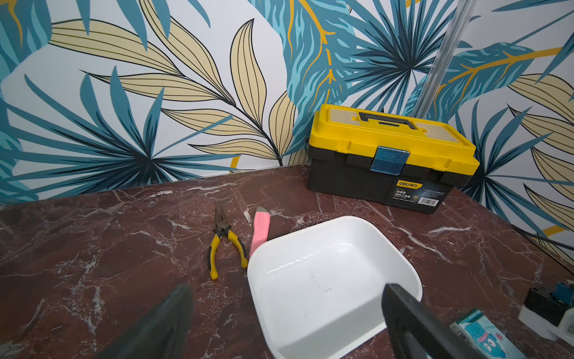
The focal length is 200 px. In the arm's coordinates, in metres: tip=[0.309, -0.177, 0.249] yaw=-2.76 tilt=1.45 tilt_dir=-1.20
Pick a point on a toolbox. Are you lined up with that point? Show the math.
Toolbox: at (391, 160)
Going straight down, the gripper lands: below the picture
Gap right in the picture ~ 0.241 m
Gap up in the picture ~ 0.332 m
Picture right, in the arm's axes = (cos(yaw), sin(yaw)) = (cos(-2.76), sin(-2.76)) = (-0.928, -0.372)
Picture up, in the arm's axes = (-sin(yaw), cos(yaw)) = (0.372, -0.928)
Move = gap right * picture right + gap up * picture up = 0.241 * (-0.928, -0.372) + 0.332 * (0.372, -0.928) = (-0.100, -0.398) m
Target = tip + move = (0.309, -0.177) + (-0.100, -0.398) = (0.209, -0.575) m
Distance to move = sqrt((-0.100)**2 + (-0.398)**2) = 0.410 m
Lined up (within 0.02 m)? 0.410 >= 0.02, so no
